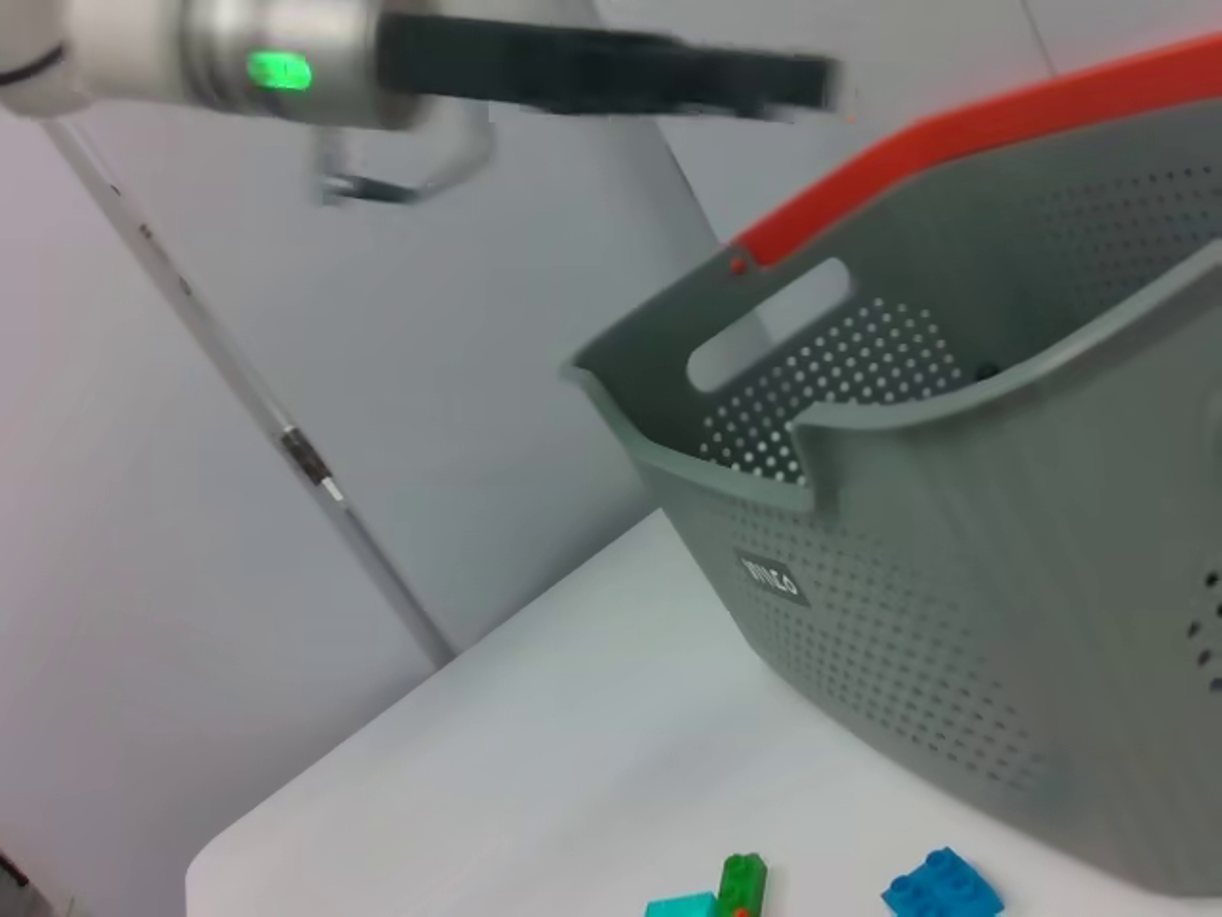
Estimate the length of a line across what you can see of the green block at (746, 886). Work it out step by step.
Actual span ≈ 1.8 cm
Endpoints: (719, 883), (765, 888)
Span in the image = √((765 - 719)² + (888 - 883)²) = 46 px
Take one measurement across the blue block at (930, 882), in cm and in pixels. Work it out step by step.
Actual span ≈ 3.5 cm
Endpoints: (892, 882), (988, 882)
Span in the image = 988 - 892 = 96 px
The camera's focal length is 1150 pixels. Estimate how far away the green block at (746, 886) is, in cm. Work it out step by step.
Distance from the camera = focal length × actual span / span in the image = 1150 × 1.8 / 46 = 45.0 cm
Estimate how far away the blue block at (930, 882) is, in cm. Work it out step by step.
Distance from the camera = focal length × actual span / span in the image = 1150 × 3.5 / 96 = 41.9 cm
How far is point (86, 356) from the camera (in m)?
0.75
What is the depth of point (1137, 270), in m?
0.55
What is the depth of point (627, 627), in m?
0.74
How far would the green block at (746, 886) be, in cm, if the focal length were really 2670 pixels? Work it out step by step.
Distance from the camera = focal length × actual span / span in the image = 2670 × 1.8 / 46 = 104.5 cm
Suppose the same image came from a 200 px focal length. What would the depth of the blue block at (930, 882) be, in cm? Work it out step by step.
Distance from the camera = focal length × actual span / span in the image = 200 × 3.5 / 96 = 7.3 cm
